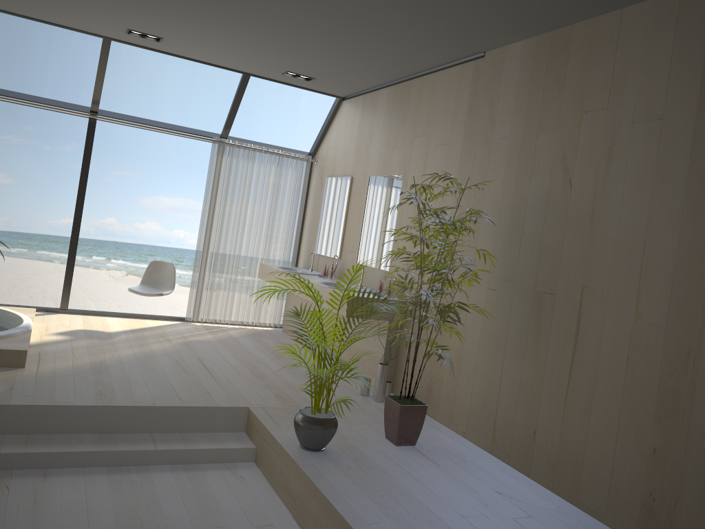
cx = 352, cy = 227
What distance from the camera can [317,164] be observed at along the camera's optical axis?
7285 mm

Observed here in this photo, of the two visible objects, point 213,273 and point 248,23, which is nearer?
point 248,23

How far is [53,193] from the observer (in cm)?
1542

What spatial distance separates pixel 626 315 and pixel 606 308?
0.13 metres

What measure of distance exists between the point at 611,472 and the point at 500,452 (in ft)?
2.80

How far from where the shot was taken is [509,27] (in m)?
4.00

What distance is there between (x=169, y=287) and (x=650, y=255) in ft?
15.7

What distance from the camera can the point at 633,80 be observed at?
3.31 meters

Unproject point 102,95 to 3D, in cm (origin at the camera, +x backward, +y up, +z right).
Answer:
(-1580, 343, -649)

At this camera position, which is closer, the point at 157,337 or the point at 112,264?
the point at 157,337

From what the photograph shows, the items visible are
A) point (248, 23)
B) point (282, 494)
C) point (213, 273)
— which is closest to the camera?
point (282, 494)

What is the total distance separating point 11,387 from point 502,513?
9.89ft

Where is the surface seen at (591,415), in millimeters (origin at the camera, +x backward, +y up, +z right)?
(-3255, -999, 1278)

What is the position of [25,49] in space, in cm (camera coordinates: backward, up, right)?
(-1487, 434, -797)

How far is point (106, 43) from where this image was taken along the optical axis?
5.81 m

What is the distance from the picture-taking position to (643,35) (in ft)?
10.8

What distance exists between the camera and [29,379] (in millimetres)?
4014

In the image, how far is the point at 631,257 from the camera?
3.17 m

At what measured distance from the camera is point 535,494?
11.0ft

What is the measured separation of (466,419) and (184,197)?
1374 cm

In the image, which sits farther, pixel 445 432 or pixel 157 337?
pixel 157 337

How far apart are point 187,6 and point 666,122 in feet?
11.0

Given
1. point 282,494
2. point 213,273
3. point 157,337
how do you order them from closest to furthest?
point 282,494 → point 157,337 → point 213,273
